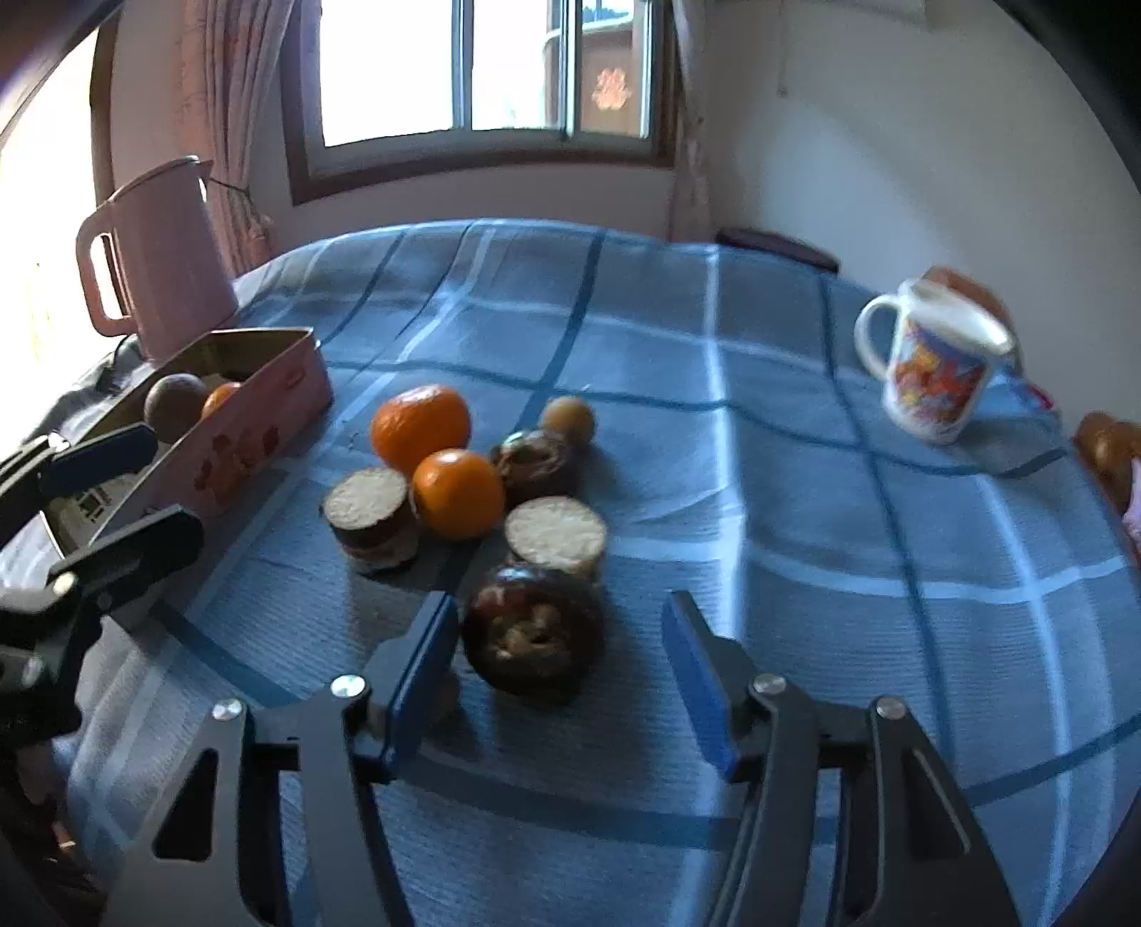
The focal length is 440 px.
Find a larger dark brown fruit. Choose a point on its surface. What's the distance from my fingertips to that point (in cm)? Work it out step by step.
Where the fingertips would meet: pixel (561, 608), depth ≈ 12.9 cm
Larger dark brown fruit: pixel (533, 622), depth ≈ 10.8 cm
Ahead = object depth − fingertip depth = 10.8 − 12.9 = -2.1 cm
Right of the fingertips ≈ -0.7 cm
Down from the fingertips ≈ -0.2 cm
Straight-line distance = √(ahead² + right² + down²) = √((-2.1)² + (-0.7)² + (-0.2)²) = 2.2 cm
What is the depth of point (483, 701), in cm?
12.4
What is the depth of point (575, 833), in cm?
9.2
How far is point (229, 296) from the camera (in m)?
0.362
